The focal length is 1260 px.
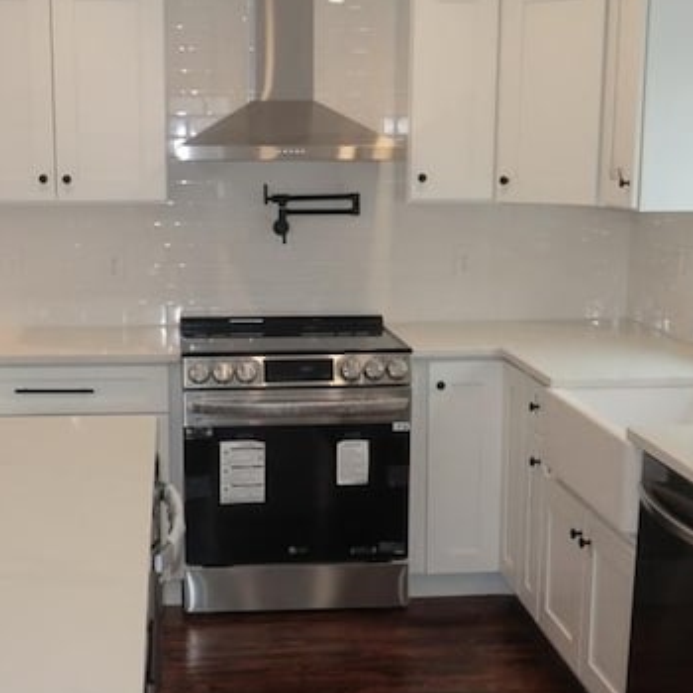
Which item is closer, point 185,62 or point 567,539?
point 567,539

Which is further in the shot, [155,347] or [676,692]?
[155,347]

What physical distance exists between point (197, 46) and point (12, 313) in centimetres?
124

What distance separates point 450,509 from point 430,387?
1.49 feet

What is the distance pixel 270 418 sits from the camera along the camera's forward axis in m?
4.29

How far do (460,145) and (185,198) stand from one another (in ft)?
3.50

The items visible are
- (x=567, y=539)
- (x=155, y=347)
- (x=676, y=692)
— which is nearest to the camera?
(x=676, y=692)

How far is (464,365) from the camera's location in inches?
174

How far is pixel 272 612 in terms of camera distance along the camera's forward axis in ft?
14.5

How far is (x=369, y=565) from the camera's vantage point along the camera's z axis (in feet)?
14.5

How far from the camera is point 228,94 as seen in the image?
479 centimetres

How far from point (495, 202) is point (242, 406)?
4.36 ft

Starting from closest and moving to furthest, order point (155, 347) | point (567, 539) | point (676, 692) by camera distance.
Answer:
point (676, 692) < point (567, 539) < point (155, 347)

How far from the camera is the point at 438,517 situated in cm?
450

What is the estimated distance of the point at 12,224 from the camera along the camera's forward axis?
189 inches

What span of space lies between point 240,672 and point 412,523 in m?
0.90

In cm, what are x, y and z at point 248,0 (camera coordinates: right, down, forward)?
(-37, -128, 475)

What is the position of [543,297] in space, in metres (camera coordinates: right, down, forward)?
(0.78, -0.19, 5.11)

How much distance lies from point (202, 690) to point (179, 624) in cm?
56

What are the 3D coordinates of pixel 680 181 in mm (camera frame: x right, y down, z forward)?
(1090, -538, 4238)

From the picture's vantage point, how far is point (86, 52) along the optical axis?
175 inches

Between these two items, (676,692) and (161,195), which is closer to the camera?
(676,692)

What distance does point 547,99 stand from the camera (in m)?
4.53
